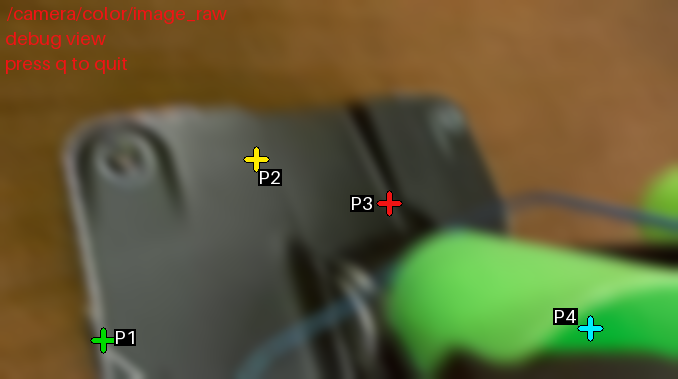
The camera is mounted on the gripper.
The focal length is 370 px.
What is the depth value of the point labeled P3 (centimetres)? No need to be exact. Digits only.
59
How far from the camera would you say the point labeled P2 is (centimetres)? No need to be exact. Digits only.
49
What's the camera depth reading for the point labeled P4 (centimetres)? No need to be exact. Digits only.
17
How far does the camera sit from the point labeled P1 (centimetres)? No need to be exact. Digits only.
36
